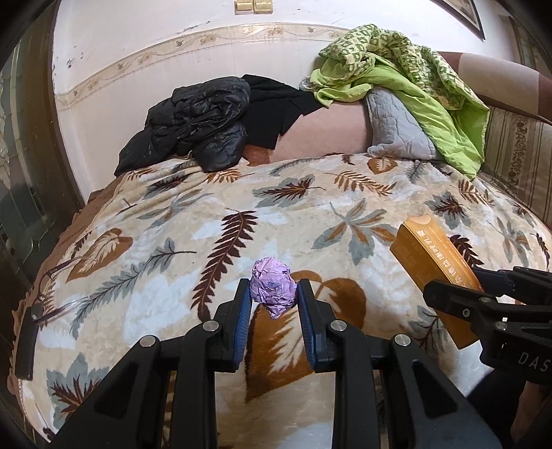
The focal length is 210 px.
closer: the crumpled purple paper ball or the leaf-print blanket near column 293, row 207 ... the crumpled purple paper ball
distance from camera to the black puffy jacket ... 555 mm
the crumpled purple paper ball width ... 31 mm
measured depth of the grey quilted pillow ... 556 mm
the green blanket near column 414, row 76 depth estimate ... 541 mm
